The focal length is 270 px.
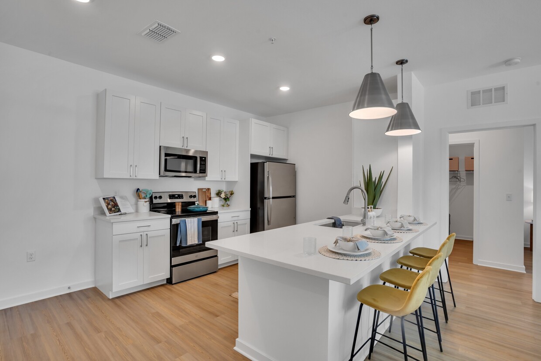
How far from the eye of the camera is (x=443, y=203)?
11.8 feet

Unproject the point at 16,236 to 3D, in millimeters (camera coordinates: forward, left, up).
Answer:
(2816, 2614, -574)

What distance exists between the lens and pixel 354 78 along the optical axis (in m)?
3.54

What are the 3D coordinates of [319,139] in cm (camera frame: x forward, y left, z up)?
(488, -87, 74)

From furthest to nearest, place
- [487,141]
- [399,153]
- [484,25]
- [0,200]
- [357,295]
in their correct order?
1. [487,141]
2. [399,153]
3. [0,200]
4. [484,25]
5. [357,295]

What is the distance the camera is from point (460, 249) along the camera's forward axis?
525 cm

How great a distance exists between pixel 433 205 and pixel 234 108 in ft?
11.7

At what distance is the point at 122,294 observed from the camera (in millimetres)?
3092

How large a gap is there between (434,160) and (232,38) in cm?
297

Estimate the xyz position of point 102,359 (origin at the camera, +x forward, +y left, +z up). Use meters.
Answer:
(1.97, 1.21, -1.29)

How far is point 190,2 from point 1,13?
5.19 ft

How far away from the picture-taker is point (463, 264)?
430 cm

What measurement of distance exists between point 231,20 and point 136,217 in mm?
2310

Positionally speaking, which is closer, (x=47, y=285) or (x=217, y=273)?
(x=47, y=285)

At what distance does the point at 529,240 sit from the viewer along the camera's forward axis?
545cm

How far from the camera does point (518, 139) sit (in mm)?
4031

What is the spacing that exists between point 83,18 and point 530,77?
4592 mm

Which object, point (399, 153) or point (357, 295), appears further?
point (399, 153)

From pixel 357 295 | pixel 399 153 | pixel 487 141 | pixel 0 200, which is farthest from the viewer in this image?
pixel 487 141

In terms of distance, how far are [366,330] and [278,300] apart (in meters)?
0.81

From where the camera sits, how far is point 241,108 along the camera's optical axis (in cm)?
499

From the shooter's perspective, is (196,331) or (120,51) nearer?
(196,331)

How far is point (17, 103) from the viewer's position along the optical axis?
282 cm
